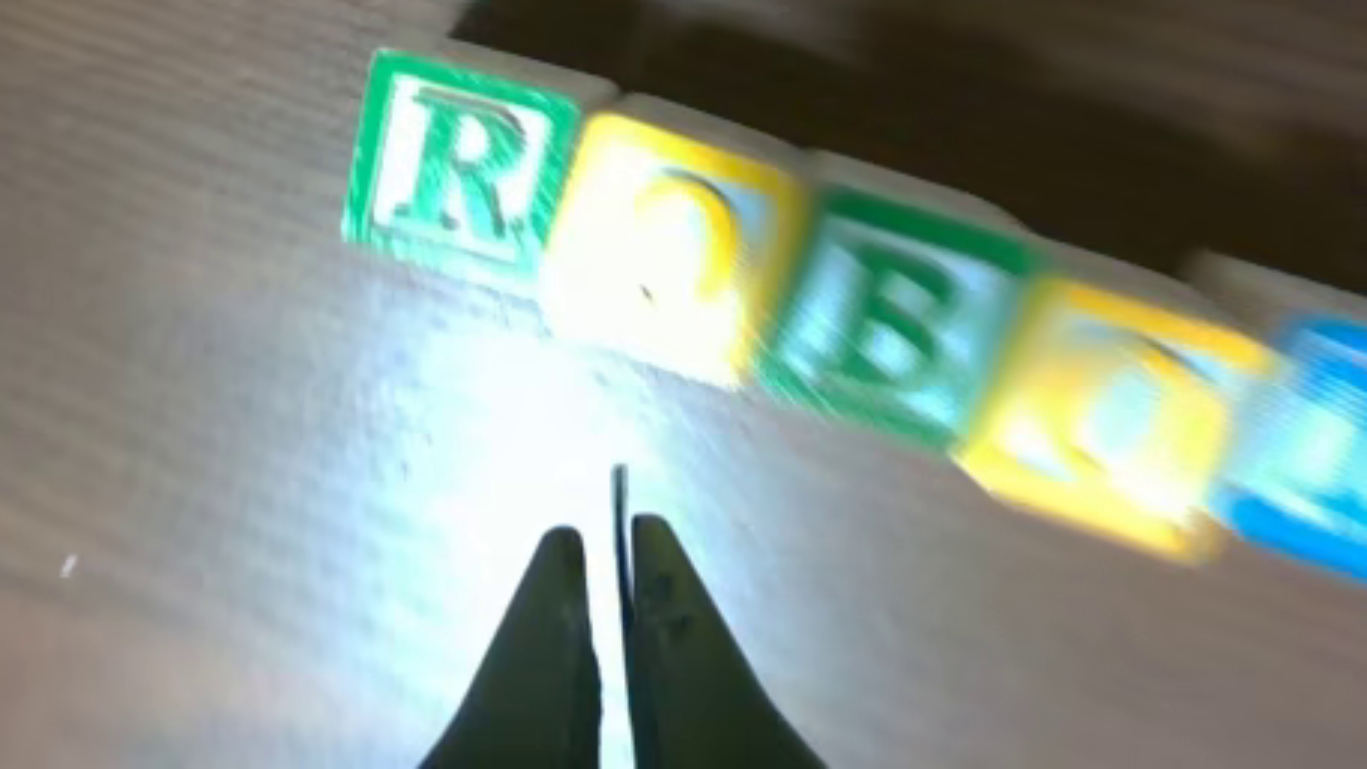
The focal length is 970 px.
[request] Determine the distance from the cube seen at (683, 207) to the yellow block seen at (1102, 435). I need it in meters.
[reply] 0.061 m.
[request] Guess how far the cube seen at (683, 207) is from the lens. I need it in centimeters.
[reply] 12.8 cm.
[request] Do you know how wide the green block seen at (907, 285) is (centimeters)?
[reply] 2.8 cm.
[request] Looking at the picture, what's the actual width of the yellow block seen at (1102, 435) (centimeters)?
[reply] 2.9 cm.
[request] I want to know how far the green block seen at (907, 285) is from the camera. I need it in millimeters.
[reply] 125 mm.
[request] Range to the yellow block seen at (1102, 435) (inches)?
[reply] 4.9 in.
